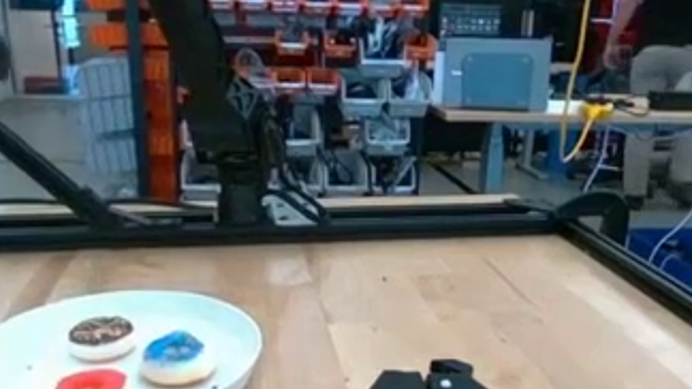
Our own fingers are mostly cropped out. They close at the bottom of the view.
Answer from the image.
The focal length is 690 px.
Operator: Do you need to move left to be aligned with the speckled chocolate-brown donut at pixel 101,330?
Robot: yes
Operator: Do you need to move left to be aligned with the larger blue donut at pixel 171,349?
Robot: yes
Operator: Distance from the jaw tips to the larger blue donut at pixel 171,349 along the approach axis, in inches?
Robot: Still 12.5in.
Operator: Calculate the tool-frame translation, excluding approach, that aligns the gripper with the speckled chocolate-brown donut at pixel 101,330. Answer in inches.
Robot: Go 7.5in left and 6.3in down.
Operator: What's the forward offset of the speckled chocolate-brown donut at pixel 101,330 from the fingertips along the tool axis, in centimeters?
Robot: 34.6cm forward.
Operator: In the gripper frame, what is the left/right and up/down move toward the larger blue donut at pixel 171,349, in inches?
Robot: Shift 5.2in left and 6.3in down.
